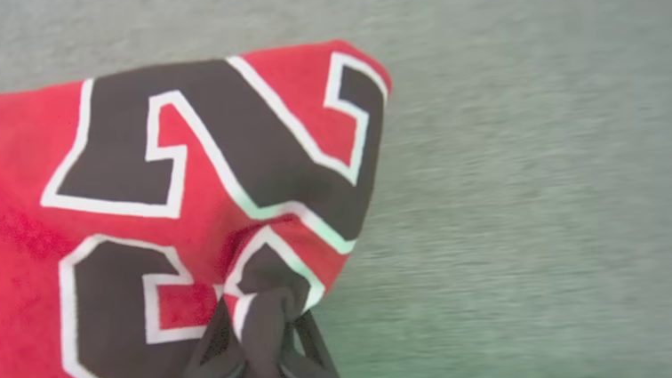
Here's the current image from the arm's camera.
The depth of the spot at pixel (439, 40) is 153 mm.
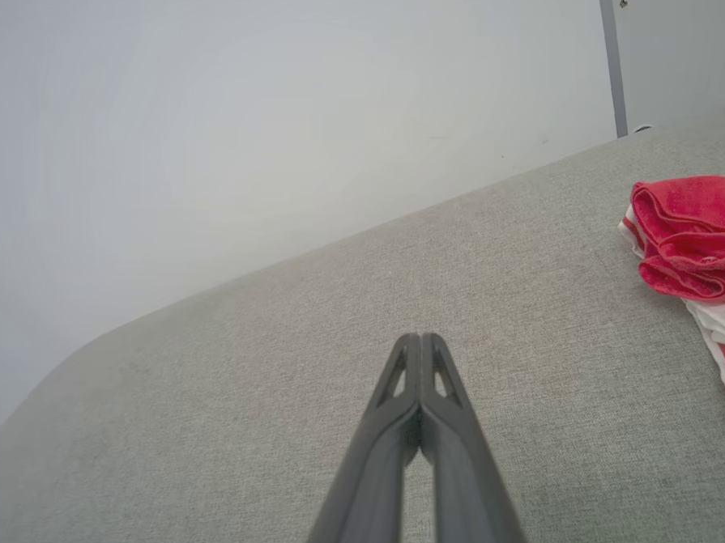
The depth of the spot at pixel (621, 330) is 201 mm.
